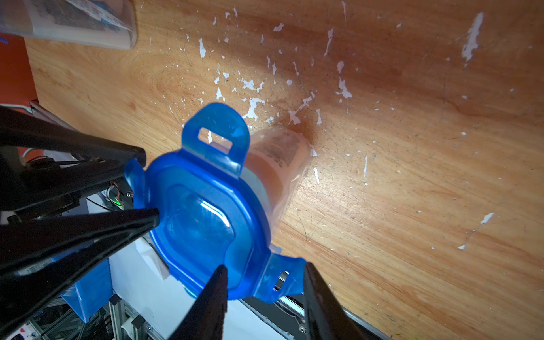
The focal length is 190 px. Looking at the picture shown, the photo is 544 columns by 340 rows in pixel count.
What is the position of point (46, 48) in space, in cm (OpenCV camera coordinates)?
(-44.5, -22.1, 38.5)

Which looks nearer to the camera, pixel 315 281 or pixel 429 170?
pixel 315 281

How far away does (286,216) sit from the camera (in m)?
0.253

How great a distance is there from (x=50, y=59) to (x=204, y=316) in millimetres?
589

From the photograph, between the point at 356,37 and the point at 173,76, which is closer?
the point at 356,37

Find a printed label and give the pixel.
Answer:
[276, 150]

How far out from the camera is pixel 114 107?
34.5 cm

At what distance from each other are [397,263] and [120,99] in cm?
46.6

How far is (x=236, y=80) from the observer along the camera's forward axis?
22.9 centimetres

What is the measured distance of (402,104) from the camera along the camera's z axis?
0.553 feet

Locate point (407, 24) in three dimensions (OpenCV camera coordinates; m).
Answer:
(0.113, -0.106, 0.152)

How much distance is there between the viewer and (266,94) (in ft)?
0.714

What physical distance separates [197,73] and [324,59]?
0.529 ft

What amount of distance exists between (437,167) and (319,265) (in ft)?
0.561

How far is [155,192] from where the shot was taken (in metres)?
0.115

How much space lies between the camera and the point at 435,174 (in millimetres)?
173

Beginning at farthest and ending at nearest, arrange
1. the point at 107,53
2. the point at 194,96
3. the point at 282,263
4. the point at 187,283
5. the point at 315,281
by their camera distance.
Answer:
the point at 107,53 > the point at 194,96 > the point at 187,283 > the point at 282,263 > the point at 315,281

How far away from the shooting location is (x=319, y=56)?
185mm
